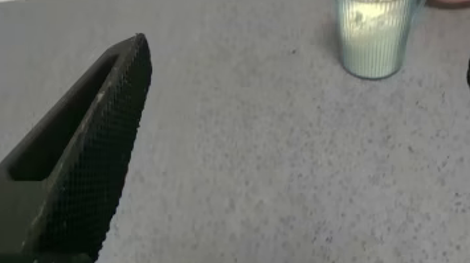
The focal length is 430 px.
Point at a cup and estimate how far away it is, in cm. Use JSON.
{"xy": [375, 19], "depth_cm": 41.4}
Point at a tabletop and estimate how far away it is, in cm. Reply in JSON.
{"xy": [253, 138], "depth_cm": 43.6}
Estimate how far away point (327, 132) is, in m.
0.428
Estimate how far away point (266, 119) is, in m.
0.451
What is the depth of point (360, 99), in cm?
45.6
